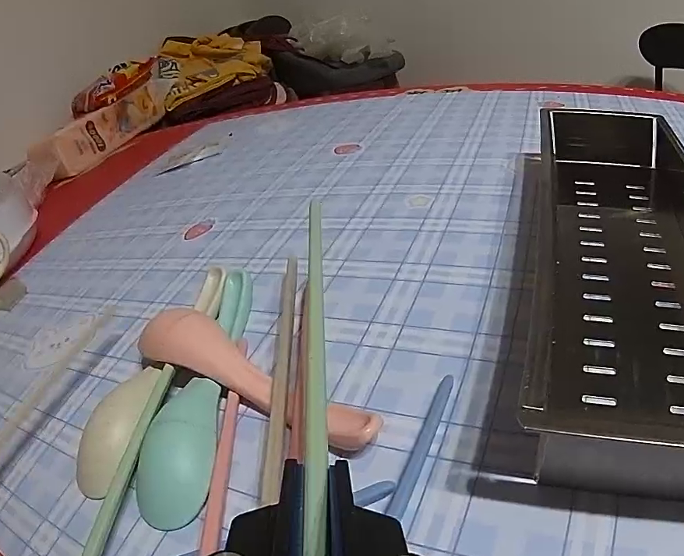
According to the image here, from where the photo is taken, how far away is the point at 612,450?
115mm

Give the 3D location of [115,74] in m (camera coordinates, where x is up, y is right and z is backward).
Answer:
(0.397, -0.411, -0.773)

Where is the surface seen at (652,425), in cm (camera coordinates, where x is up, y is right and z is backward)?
(-3.6, 8.5, -10.5)

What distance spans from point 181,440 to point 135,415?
3.4 cm

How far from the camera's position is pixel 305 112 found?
1.986 ft

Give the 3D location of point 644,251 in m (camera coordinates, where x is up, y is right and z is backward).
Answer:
(0.020, 0.166, -0.226)

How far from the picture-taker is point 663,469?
4.39 inches

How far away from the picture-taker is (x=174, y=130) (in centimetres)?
75.2

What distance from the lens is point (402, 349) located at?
0.21 m

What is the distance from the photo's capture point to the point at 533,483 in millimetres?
141

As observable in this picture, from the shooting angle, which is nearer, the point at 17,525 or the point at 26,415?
the point at 17,525

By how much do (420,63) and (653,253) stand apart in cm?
117.2

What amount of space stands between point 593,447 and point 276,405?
0.12 meters

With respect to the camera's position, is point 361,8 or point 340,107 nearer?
point 340,107

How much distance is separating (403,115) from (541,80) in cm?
86.9

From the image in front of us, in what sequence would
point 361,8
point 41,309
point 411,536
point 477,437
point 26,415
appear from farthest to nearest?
point 361,8 → point 41,309 → point 26,415 → point 477,437 → point 411,536

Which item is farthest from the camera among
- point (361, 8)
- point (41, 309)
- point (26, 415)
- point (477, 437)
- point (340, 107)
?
point (361, 8)

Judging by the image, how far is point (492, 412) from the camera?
0.559 feet

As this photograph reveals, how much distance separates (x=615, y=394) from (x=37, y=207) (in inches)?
28.97

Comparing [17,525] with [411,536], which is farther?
[17,525]

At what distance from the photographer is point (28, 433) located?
0.22 meters

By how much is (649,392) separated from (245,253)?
0.25m

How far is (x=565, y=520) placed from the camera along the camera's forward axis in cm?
12.7
